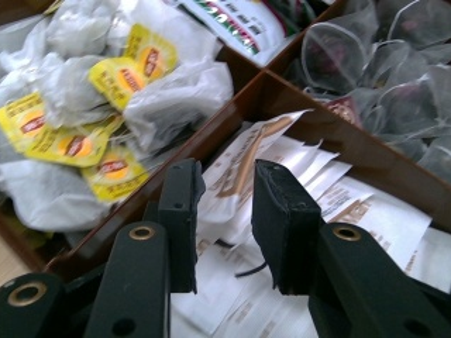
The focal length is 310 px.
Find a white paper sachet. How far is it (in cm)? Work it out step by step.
Position in the image: (226, 173)
Opposite edges: (201, 220), (269, 119)
Span in the image = sqrt((269 - 201)**2 + (220 - 119)**2) = 122 px
Real span ~ 5.7 cm
Distance = focal length * real span / span in the image = 310 * 5.7 / 122 = 14.5 cm
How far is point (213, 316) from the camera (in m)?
0.120
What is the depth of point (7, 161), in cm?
13.8
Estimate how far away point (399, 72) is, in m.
0.157
